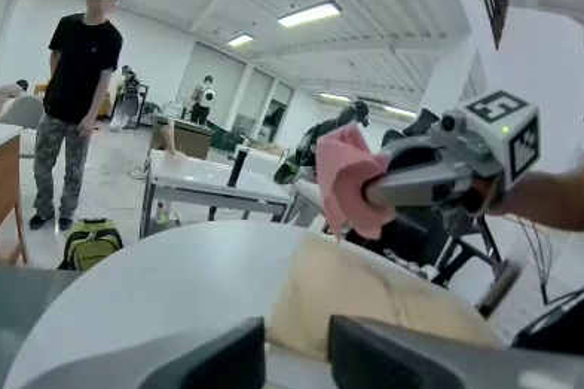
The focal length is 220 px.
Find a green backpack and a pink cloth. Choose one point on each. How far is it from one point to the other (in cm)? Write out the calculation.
Green backpack: pixel (95, 241), depth ≈ 90.1 cm
Pink cloth: pixel (345, 161), depth ≈ 18.0 cm
Difference across the image ≈ 106.5 cm
Depth difference = 90.1 - 18.0 = 72.1 cm
Distance = √(difference across the image² + depth difference²) = √(106.5² + 72.1²) = 128.6 cm
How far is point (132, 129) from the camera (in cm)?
428.8
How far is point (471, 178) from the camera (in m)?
0.185
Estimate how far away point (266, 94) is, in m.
5.017
